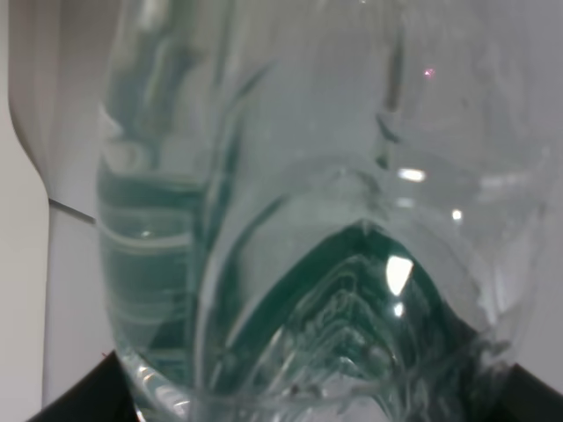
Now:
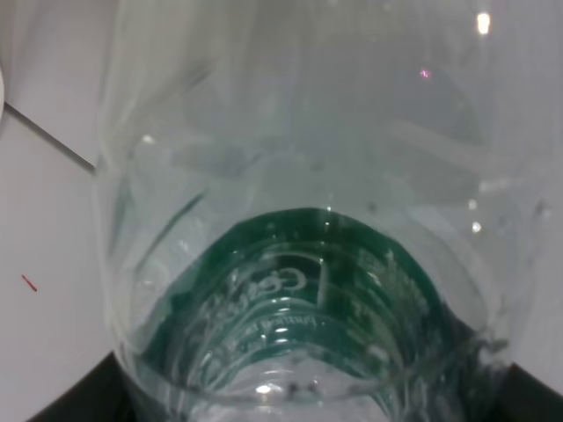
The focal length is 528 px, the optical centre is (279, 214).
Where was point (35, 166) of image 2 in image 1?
[84, 244]
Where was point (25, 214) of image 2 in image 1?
[86, 290]
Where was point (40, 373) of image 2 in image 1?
out of view
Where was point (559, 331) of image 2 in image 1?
out of view
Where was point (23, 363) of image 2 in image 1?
out of view
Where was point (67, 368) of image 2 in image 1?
out of view
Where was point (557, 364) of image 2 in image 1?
out of view
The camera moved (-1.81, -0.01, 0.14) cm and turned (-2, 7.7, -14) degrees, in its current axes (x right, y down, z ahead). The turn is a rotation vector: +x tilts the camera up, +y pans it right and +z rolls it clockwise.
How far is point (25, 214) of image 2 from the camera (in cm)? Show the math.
Same point in image 1: (86, 290)
Lens distortion: small
With the camera's turn undone = (86, 290) rotated by (2, -7.7, 14) degrees = (-9, 215)
Shift in x = -9 - 25 = -34 px
Pixels from centre = -9 - 279 = -288 px
Depth = (focal length * move right - pixels from centre * move ahead) / shift = (528 * (-1.81) - (-288) * 0.14) / (-34) = (-955.68 - (-40.32)) / (-34) = -915.36 / (-34) = 26.9 cm
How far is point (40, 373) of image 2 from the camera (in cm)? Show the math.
Same point in image 1: out of view, so can't triangulate
Depth ~ 29.1 cm
